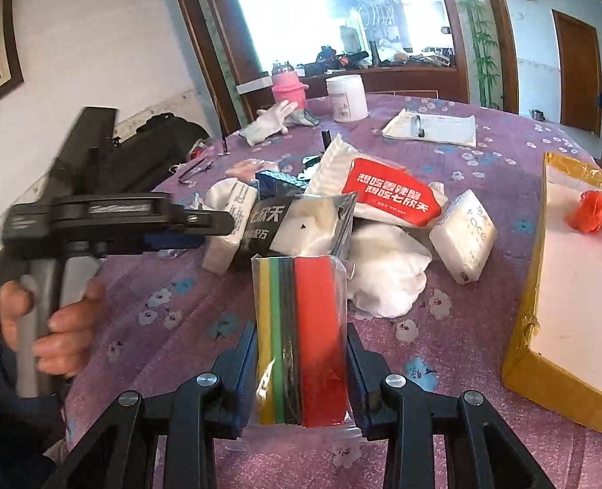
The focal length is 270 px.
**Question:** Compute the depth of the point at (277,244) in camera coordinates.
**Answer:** 17.3 centimetres

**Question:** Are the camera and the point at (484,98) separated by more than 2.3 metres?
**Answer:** No

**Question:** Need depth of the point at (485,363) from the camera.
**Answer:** 11.8 centimetres

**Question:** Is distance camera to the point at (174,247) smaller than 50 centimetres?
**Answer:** Yes

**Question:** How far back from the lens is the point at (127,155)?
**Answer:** 114.4 centimetres

